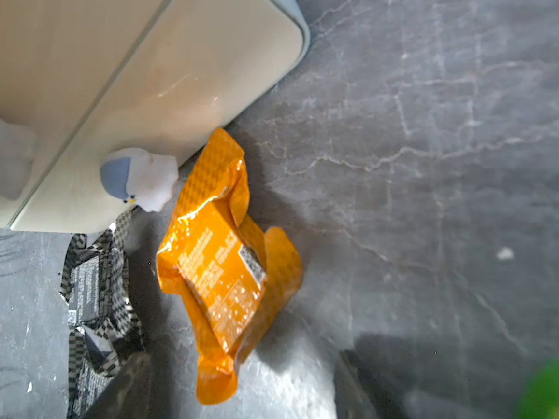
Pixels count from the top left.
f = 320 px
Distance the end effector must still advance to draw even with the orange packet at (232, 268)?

0.024 metres

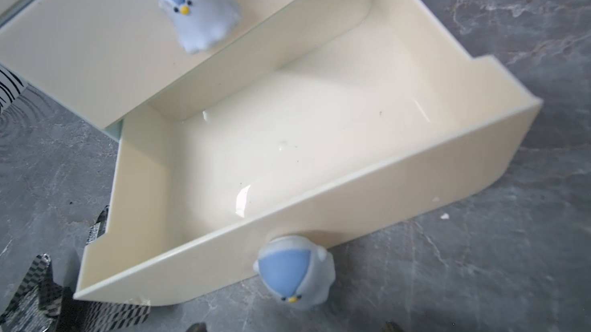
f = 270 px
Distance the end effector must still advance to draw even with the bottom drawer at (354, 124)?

0.085 metres

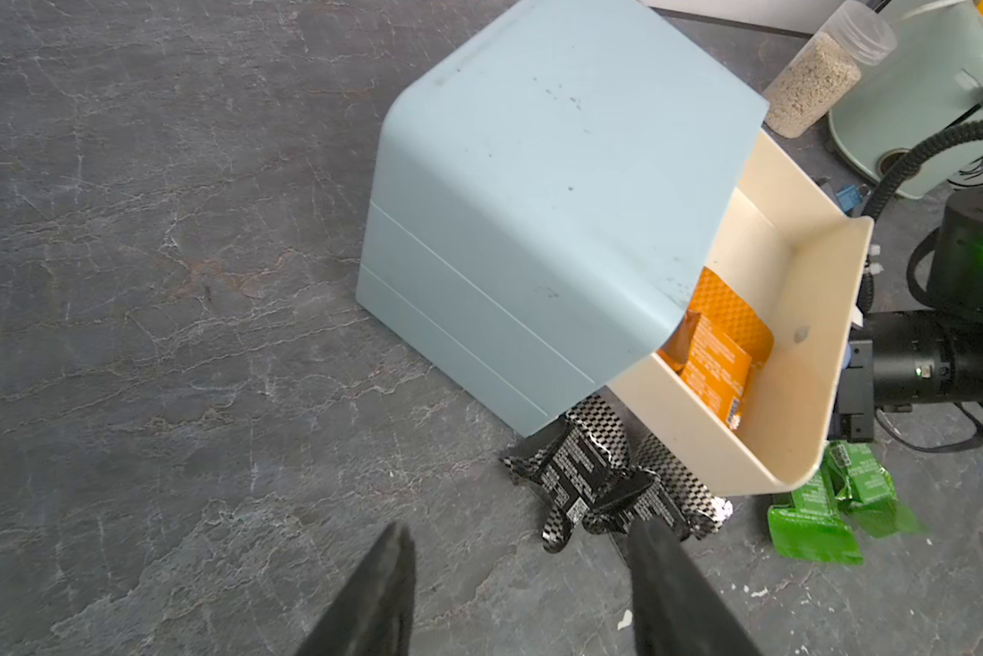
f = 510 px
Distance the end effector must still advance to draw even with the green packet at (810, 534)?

0.160 metres

